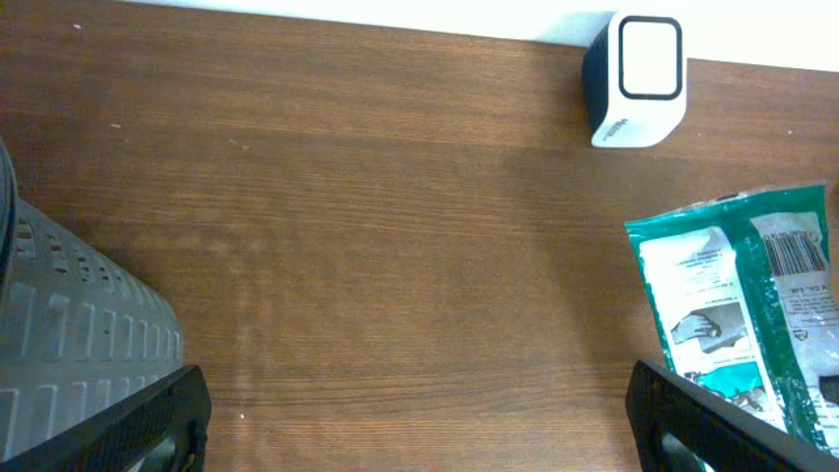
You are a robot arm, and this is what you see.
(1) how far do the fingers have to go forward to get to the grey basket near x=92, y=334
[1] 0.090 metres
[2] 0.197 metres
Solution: 1
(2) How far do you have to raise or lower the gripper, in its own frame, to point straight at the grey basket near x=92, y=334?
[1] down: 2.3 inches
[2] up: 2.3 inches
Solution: 1
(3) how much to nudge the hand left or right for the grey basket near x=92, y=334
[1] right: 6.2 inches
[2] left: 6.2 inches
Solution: 2
